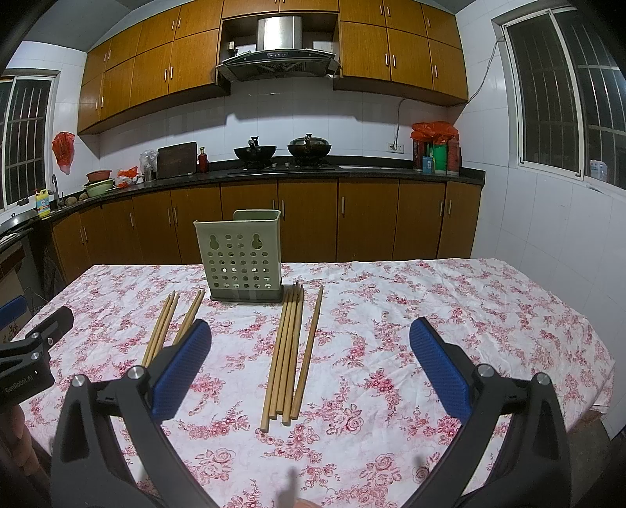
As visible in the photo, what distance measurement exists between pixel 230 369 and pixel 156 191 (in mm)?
1616

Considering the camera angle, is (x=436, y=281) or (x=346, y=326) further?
(x=436, y=281)

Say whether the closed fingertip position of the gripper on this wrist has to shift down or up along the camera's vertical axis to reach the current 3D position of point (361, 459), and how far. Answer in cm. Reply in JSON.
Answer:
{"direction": "down", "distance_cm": 14.8}

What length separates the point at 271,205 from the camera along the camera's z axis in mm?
1499

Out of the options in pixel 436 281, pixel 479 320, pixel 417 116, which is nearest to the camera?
pixel 479 320

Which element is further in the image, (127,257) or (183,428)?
(127,257)

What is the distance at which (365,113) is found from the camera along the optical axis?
1.785 m

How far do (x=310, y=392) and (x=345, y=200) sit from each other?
1.393m

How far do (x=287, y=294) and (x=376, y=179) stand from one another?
128.2 cm

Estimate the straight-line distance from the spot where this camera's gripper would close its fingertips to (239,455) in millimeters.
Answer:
164

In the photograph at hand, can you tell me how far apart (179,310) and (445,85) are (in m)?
2.208

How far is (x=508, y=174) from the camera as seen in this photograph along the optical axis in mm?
1185

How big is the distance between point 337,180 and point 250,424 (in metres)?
1.440

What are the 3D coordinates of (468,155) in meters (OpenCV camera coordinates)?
(1.342, -0.852, 1.611)

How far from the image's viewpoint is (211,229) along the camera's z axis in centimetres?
34.1

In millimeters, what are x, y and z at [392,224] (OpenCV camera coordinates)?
(558, -209, 1589)

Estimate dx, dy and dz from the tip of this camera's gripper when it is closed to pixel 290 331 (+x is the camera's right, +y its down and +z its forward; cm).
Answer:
(-3.0, 7.0, 19.3)

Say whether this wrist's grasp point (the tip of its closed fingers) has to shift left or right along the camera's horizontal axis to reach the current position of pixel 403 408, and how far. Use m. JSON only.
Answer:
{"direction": "right", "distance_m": 0.096}

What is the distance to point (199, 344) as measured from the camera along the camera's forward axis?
100 millimetres

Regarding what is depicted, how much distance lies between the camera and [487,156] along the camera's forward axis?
136.9cm

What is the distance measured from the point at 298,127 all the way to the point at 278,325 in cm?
188.3

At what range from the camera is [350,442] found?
0.173m

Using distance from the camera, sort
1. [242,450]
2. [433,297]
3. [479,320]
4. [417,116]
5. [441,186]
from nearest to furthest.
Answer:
[242,450] → [479,320] → [433,297] → [441,186] → [417,116]

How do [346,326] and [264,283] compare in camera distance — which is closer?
[346,326]

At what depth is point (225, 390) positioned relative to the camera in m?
0.227

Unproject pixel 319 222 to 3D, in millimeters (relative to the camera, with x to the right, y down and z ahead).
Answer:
(50, -215, 1560)

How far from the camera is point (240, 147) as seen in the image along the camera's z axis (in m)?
1.843
